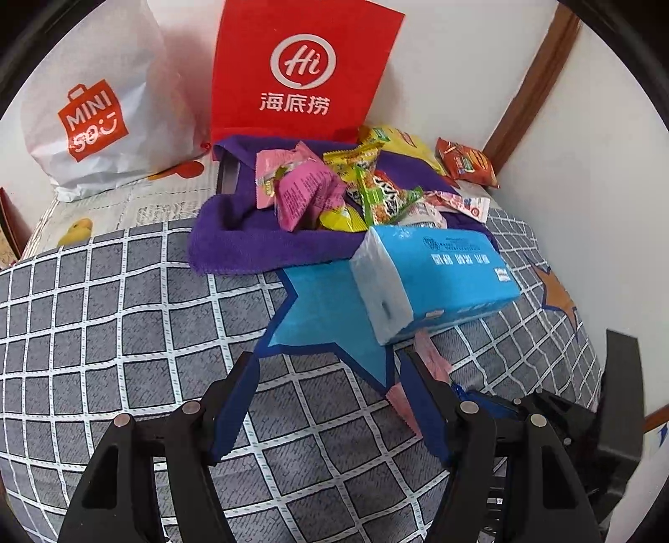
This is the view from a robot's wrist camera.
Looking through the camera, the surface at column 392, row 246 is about 19 cm away.
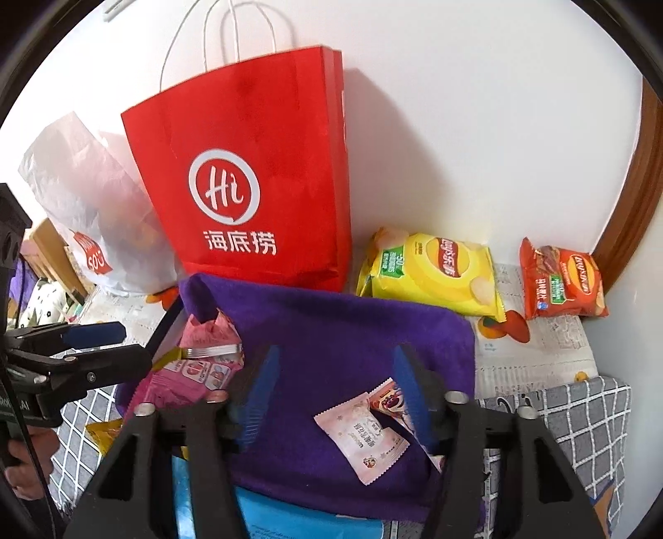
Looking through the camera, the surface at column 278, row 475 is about 17 cm away.
